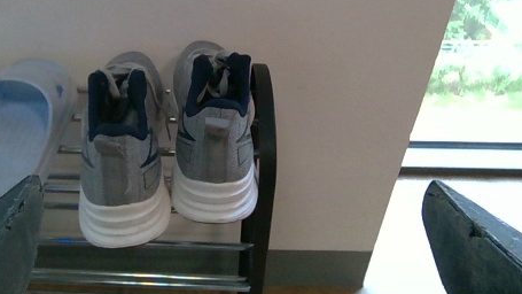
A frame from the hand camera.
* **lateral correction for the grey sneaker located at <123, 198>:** left
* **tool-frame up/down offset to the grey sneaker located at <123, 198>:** down by 21.7 cm
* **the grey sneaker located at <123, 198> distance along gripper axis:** 22.7 cm
